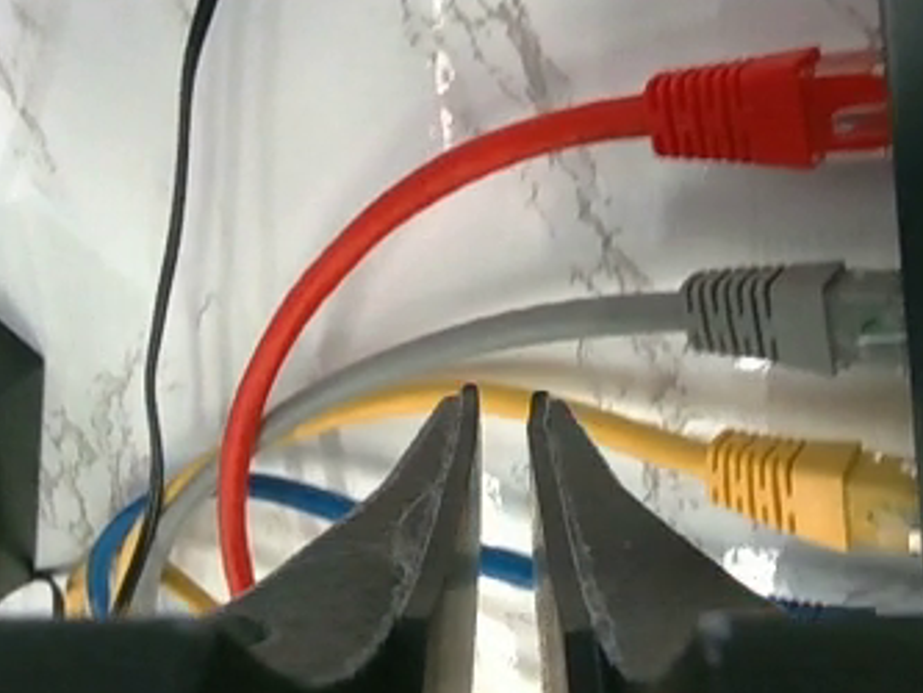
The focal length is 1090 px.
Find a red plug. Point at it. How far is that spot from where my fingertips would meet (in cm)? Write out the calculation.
Where the fingertips would meet: pixel (502, 423), depth ≈ 14.9 cm
Red plug: pixel (788, 109), depth ≈ 12.9 cm
Forward = object depth − fingertip depth = 12.9 − 14.9 = -2.0 cm
Right of the fingertips ≈ 3.4 cm
Down from the fingertips ≈ -4.0 cm
Distance = √(forward² + right² + down²) = √((-2.0)² + 3.4² + (-4.0)²) = 5.6 cm
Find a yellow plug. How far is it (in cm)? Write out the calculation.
Pixel: (832, 492)
Opposite edges: (810, 539), (819, 442)
Size in the image = √((819 − 810)² + (539 − 442)²) = 97 px
Real size ≈ 1.4 cm
Depth = focal length × real size / size in the image = 1090 × 1.4 / 97 = 15.7 cm
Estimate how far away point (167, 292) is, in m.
0.24
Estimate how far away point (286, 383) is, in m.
0.24
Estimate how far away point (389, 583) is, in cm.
9.1
